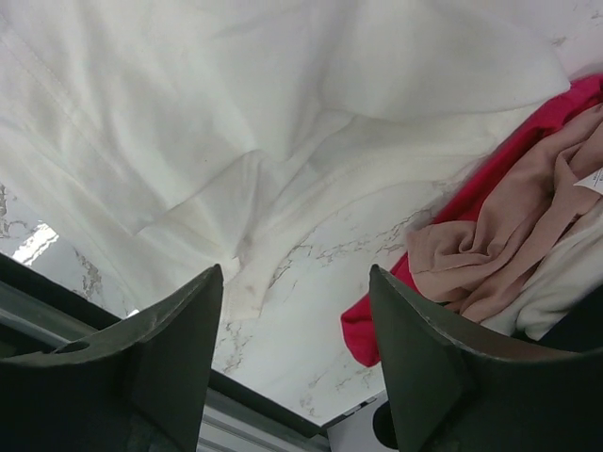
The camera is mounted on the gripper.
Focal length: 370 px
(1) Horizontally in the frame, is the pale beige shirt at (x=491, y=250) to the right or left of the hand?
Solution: right
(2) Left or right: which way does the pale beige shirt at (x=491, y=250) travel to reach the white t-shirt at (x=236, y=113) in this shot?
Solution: left
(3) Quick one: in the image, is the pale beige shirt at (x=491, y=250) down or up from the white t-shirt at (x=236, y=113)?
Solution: down
